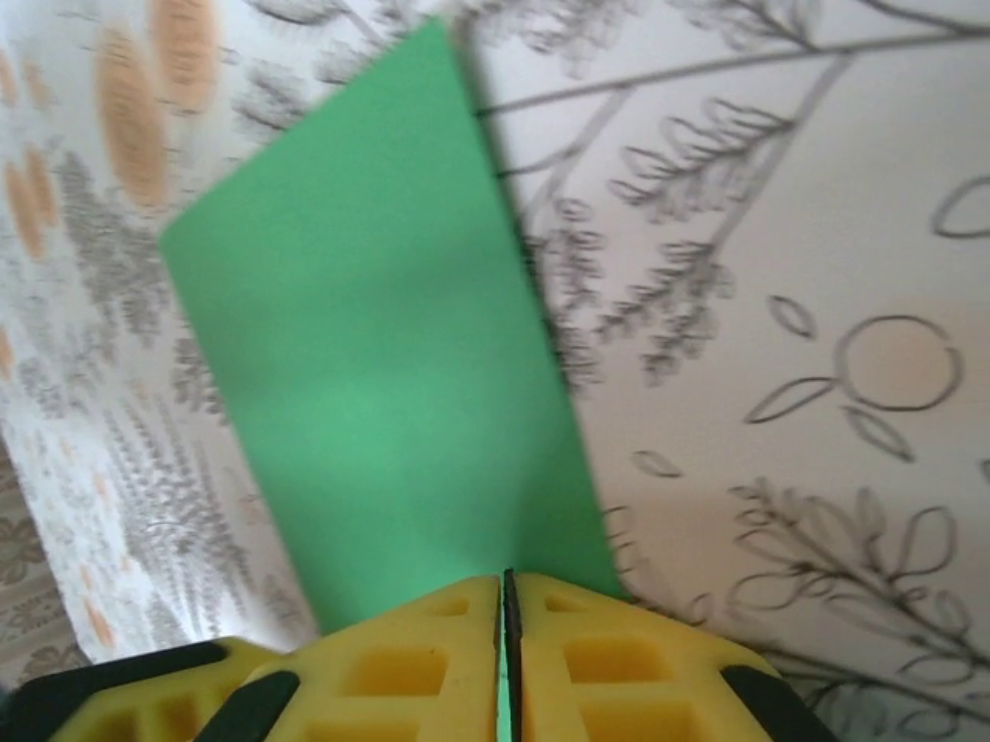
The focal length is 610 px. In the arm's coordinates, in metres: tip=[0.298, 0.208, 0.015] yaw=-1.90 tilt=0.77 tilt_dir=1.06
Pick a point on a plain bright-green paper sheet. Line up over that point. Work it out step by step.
Plain bright-green paper sheet: at (362, 305)
Going straight down, the gripper lands at: (520, 591)
Gap right in the picture ≈ -0.030 m
Gap up in the picture ≈ 0.042 m
Picture right, in the arm's axes = (cos(yaw), sin(yaw)) = (cos(-1.90), sin(-1.90)) = (-0.323, -0.946)
Picture up, in the arm's axes = (-sin(yaw), cos(yaw)) = (0.946, -0.323)
Move = gap right · picture right + gap up · picture up = -0.030 · (-0.323, -0.946) + 0.042 · (0.946, -0.323) = (0.049, 0.015) m
New position = tip + move = (0.298, 0.208) + (0.049, 0.015) = (0.347, 0.223) m
Distance to move = √(0.049² + 0.015²) = 0.051 m
Lined up before moving (within 0.02 m)? 0.051 ≥ 0.02, so no
